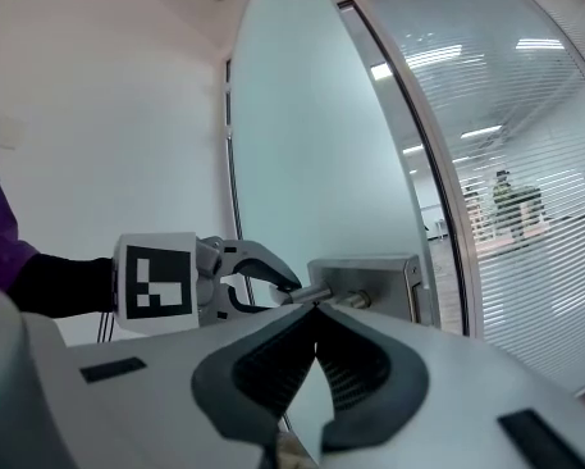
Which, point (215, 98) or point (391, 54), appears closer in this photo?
point (391, 54)

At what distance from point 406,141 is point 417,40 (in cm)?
51.5

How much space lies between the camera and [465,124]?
45.2cm

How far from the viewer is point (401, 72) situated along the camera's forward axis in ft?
1.752

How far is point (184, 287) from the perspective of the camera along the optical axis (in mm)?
147

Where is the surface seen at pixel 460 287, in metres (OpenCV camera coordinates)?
(0.579, 0.210, 0.531)

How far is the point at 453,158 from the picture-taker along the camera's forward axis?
0.493m

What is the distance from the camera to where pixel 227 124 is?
3.253 ft

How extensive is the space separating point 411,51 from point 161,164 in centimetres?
113.3

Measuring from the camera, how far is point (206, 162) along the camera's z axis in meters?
0.863

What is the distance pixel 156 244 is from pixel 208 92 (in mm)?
1138

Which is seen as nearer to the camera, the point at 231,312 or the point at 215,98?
the point at 231,312

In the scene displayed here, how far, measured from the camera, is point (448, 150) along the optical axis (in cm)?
49.7

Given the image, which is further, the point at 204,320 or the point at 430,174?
the point at 430,174

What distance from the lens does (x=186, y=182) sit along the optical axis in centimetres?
76.4

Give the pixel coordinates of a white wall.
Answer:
(103, 133)

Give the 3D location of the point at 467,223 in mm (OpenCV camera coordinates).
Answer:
(569, -18, 480)

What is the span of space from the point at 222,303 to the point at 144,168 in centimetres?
68.8
